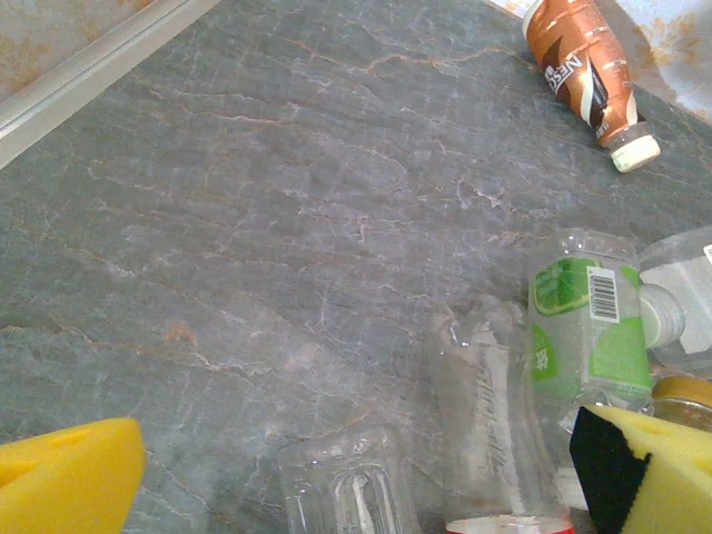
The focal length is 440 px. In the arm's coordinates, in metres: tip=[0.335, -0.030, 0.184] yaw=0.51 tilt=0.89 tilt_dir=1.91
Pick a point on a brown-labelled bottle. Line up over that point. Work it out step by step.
Brown-labelled bottle: at (572, 41)
Where the gripper would land: (306, 450)
Gap right in the image ≈ 0.208 m
Gap up in the image ≈ 0.309 m
Image right, in the arm's axes = (cos(yaw), sin(yaw)) = (cos(0.51), sin(0.51)) = (0.873, 0.488)
Image up, in the arm's axes = (-sin(yaw), cos(yaw)) = (-0.488, 0.873)
Move = gap right · image right + gap up · image up = 0.208 · (0.873, 0.488) + 0.309 · (-0.488, 0.873) = (0.031, 0.371) m
New position = tip + move = (0.335, -0.030) + (0.031, 0.371) = (0.366, 0.341) m
Distance to move = √(0.031² + 0.371²) = 0.372 m
Lined up before moving (within 0.02 m)? 0.372 ≥ 0.02, so no
